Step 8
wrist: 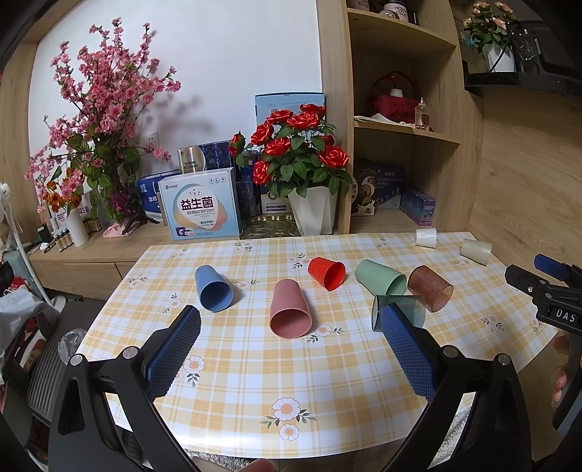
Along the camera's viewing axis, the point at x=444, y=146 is 63.6 cm out.
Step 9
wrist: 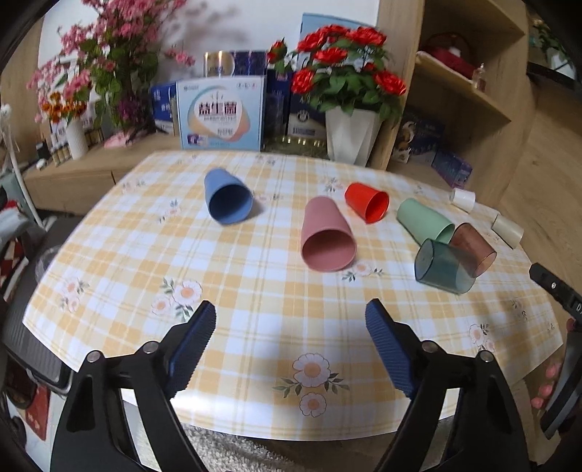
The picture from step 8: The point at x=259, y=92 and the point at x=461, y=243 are 99.0 cm apart.
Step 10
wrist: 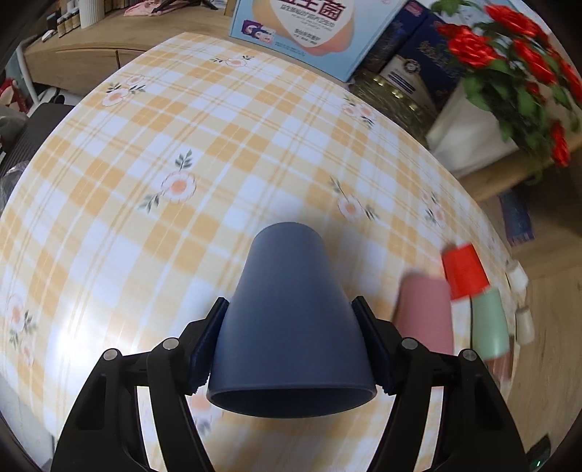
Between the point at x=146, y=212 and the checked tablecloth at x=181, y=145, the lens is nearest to the point at x=146, y=212.
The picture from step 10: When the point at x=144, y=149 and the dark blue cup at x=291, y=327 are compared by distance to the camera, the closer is the dark blue cup at x=291, y=327.
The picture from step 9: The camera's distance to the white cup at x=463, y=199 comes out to 48.3 cm.
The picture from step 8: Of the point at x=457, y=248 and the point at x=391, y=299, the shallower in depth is the point at x=391, y=299.
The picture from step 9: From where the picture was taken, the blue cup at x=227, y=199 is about 36.6 cm away.
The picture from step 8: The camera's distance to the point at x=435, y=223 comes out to 77.4 cm.
